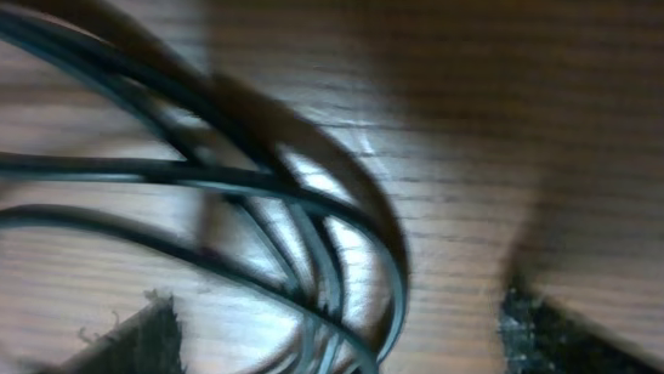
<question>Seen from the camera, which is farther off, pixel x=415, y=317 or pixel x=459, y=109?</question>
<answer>Pixel x=415, y=317.</answer>
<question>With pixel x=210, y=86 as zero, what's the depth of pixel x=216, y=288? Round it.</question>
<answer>0.03m.</answer>
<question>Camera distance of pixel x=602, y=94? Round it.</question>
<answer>0.07m.</answer>
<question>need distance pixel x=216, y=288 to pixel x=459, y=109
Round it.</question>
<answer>0.08m.</answer>
